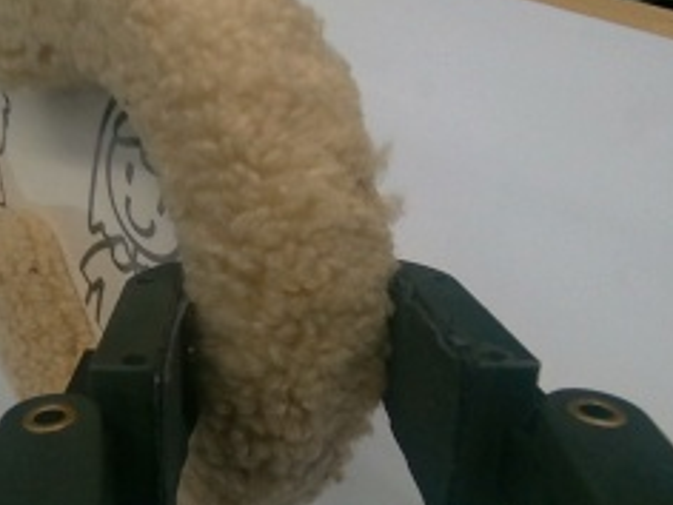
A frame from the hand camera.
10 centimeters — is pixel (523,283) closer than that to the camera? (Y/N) N.
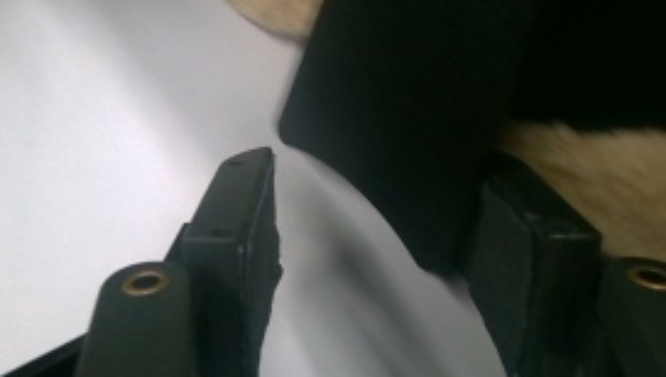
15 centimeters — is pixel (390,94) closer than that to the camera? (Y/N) Y.
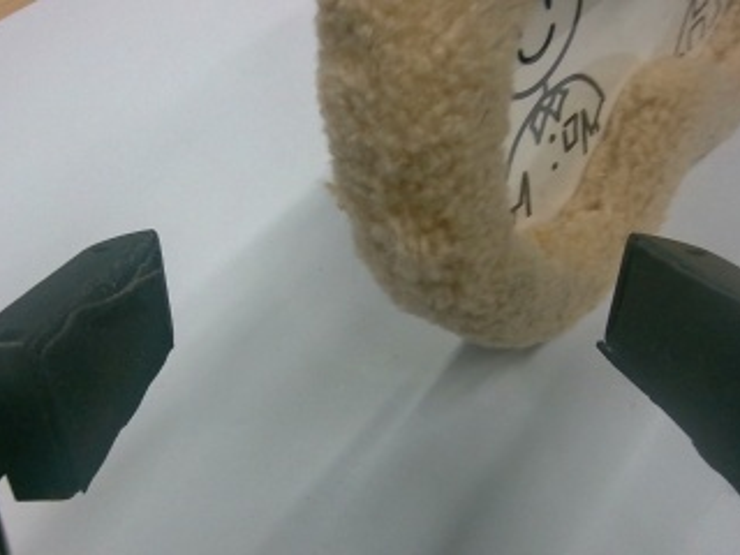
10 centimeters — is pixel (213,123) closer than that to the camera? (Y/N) N.
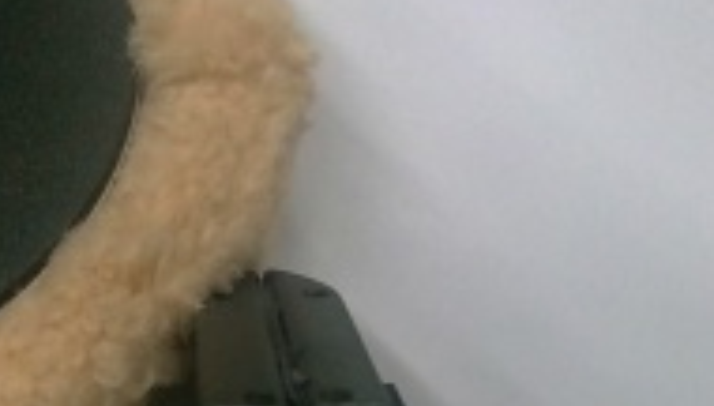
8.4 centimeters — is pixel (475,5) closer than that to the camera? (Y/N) N.
